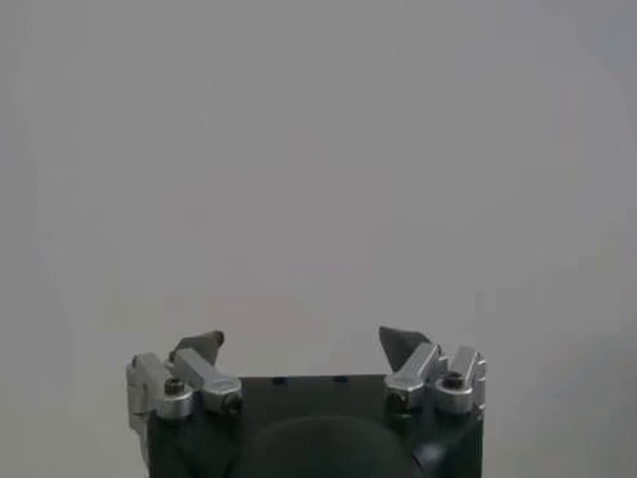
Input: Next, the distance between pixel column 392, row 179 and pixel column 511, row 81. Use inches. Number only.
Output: 7.5
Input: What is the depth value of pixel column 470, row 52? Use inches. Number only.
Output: 21.1
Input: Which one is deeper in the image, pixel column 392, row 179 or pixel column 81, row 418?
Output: pixel column 392, row 179
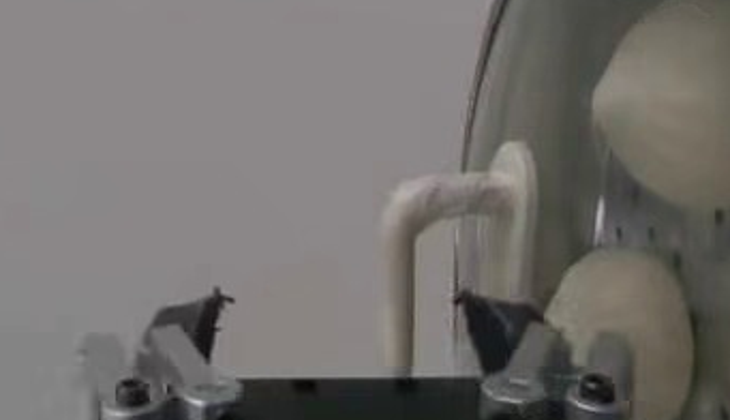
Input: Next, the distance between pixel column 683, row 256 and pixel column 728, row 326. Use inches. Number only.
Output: 1.3
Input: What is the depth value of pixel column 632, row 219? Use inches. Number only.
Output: 12.7
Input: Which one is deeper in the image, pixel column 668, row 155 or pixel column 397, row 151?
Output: pixel column 397, row 151
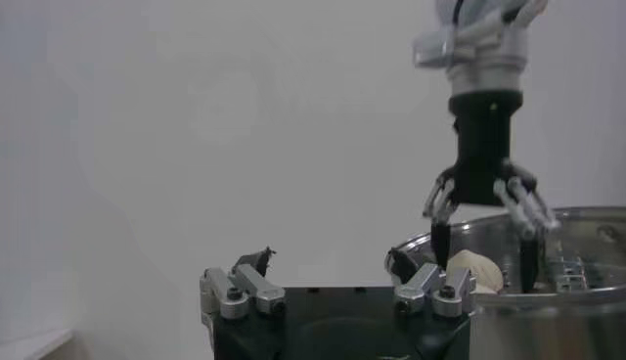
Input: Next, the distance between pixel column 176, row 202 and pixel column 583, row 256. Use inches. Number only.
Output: 26.9
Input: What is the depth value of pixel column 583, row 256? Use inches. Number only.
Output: 15.9
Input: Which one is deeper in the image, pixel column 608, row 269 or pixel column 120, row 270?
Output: pixel column 120, row 270
